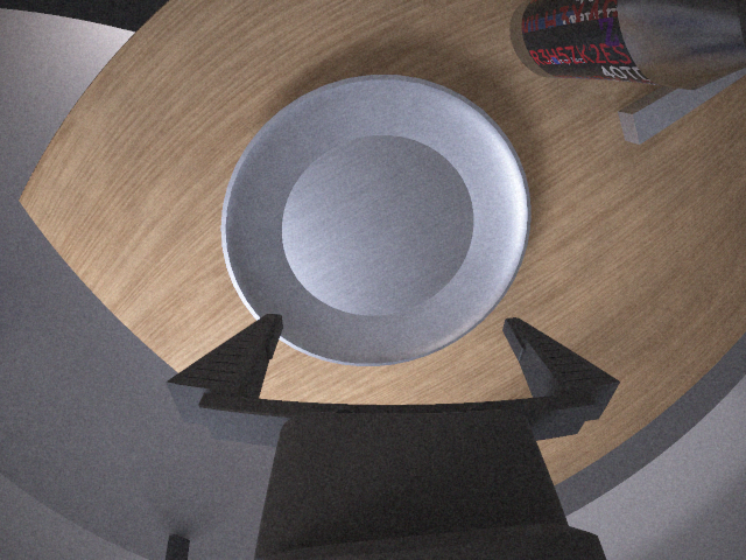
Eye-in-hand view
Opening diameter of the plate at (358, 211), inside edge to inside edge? 190 mm
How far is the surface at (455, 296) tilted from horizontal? 22°
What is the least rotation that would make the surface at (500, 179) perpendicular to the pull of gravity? 27°
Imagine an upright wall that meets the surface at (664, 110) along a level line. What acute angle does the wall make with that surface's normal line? 0°
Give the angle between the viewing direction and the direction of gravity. 31°
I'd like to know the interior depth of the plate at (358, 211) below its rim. 17 mm
